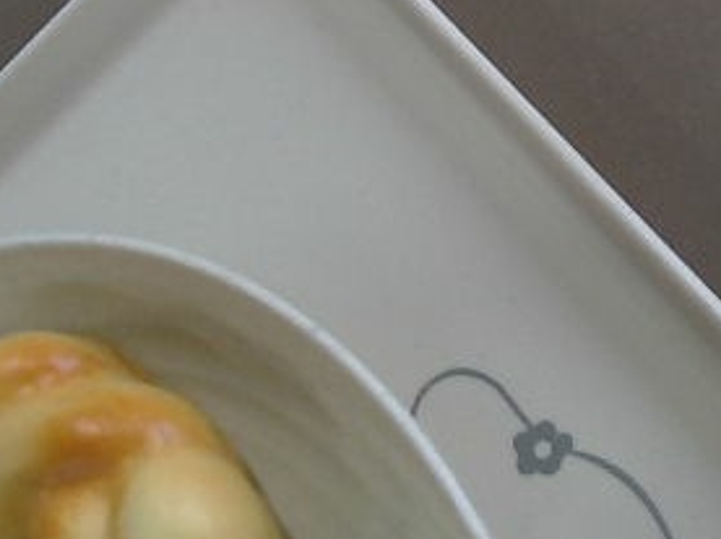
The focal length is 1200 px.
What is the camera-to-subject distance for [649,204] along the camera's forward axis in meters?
0.213

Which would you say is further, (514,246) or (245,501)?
(514,246)

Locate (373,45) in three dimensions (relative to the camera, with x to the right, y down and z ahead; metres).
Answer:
(0.003, -0.046, 0.247)

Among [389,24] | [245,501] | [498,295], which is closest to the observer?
[245,501]

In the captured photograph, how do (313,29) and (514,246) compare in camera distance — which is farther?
(313,29)

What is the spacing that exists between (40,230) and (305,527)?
108 mm

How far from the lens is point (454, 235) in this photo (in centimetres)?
22.8

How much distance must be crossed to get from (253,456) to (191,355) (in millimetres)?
20

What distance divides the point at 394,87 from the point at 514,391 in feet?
0.224

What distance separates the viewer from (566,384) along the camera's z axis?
0.689 ft

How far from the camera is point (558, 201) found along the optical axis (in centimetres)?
21.8

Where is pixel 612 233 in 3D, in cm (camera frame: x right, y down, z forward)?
(4.5, -0.6, 21.0)

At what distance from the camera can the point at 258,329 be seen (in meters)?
0.197

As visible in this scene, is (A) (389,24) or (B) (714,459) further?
(A) (389,24)

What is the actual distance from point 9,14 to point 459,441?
16.2cm

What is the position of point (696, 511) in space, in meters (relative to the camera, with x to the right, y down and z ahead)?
(0.055, 0.040, 0.194)

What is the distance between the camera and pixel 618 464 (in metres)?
0.202

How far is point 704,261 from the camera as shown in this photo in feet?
0.673

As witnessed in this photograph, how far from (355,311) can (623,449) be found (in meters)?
0.060

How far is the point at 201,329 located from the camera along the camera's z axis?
20.5 cm

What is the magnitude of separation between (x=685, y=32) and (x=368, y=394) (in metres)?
0.091

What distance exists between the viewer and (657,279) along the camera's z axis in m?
0.204

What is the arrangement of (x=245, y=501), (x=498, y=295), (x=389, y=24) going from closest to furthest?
(x=245, y=501), (x=498, y=295), (x=389, y=24)
